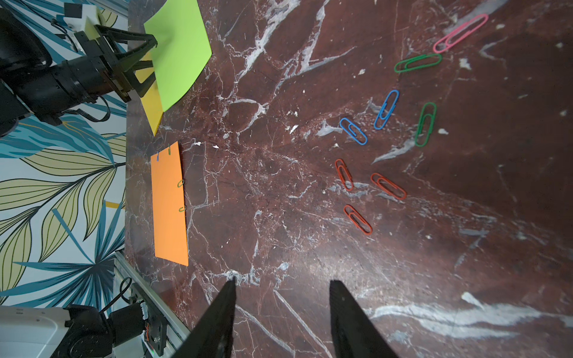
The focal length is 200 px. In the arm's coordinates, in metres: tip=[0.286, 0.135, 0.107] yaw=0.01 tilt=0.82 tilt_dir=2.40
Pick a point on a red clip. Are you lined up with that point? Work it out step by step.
Red clip: at (383, 178)
Where the gripper would land, going straight down: (353, 246)
Offset right in the picture: about 0.026 m
Offset up in the picture: about 0.055 m
Picture right, in the arm's axes = (cos(yaw), sin(yaw)) = (cos(0.01), sin(0.01)) = (1.000, 0.010)
Picture up, in the arm's axes = (-sin(yaw), cos(yaw)) = (-0.010, 1.000)
Move = offset right * picture right + offset up * picture up = 0.026 * (1.000, 0.010) + 0.055 * (-0.010, 1.000) = (0.025, 0.055) m
New position = tip + move = (0.286, 0.135) + (0.025, 0.055) = (0.311, 0.190) m
Distance to move = sqrt(0.025^2 + 0.055^2) = 0.060 m
Lined up (within 0.02 m)? 0.060 >= 0.02, so no
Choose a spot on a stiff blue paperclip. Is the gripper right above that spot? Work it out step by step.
Stiff blue paperclip: at (394, 91)
Where the gripper would land, going straight down: (353, 246)
Offset right in the picture: about 0.035 m
Offset up in the picture: about 0.116 m
Picture right, in the arm's axes = (cos(yaw), sin(yaw)) = (cos(0.01), sin(0.01)) = (1.000, 0.010)
Picture up, in the arm's axes = (-sin(yaw), cos(yaw)) = (-0.010, 1.000)
Move = offset right * picture right + offset up * picture up = 0.035 * (1.000, 0.010) + 0.116 * (-0.010, 1.000) = (0.034, 0.116) m
New position = tip + move = (0.286, 0.135) + (0.034, 0.116) = (0.320, 0.251) m
Distance to move = sqrt(0.034^2 + 0.116^2) = 0.121 m
Lined up (within 0.02 m)? 0.121 >= 0.02, so no
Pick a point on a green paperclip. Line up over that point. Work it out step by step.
Green paperclip: at (420, 57)
Where the gripper would land, going straight down: (353, 246)
Offset right in the picture: about 0.052 m
Offset up in the picture: about 0.133 m
Picture right, in the arm's axes = (cos(yaw), sin(yaw)) = (cos(0.01), sin(0.01)) = (1.000, 0.010)
Picture up, in the arm's axes = (-sin(yaw), cos(yaw)) = (-0.010, 1.000)
Move = offset right * picture right + offset up * picture up = 0.052 * (1.000, 0.010) + 0.133 * (-0.010, 1.000) = (0.051, 0.134) m
New position = tip + move = (0.286, 0.135) + (0.051, 0.134) = (0.337, 0.269) m
Distance to move = sqrt(0.051^2 + 0.134^2) = 0.143 m
Lined up to begin with (within 0.02 m)? 0.143 >= 0.02, so no
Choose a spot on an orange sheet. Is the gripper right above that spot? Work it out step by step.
Orange sheet: at (170, 230)
Where the gripper would land, going straight down: (353, 246)
Offset right in the picture: about -0.363 m
Offset up in the picture: about -0.032 m, after correcting for the viewing angle (in raw pixels, the point is above the landing spot)
Picture right, in the arm's axes = (cos(yaw), sin(yaw)) = (cos(0.01), sin(0.01)) = (1.000, 0.010)
Picture up, in the arm's axes = (-sin(yaw), cos(yaw)) = (-0.010, 1.000)
Move = offset right * picture right + offset up * picture up = -0.363 * (1.000, 0.010) + (-0.032) * (-0.010, 1.000) = (-0.363, -0.036) m
New position = tip + move = (0.286, 0.135) + (-0.363, -0.036) = (-0.077, 0.099) m
Distance to move = sqrt((-0.363)^2 + (-0.036)^2) = 0.365 m
Lined up (within 0.02 m)? 0.365 >= 0.02, so no
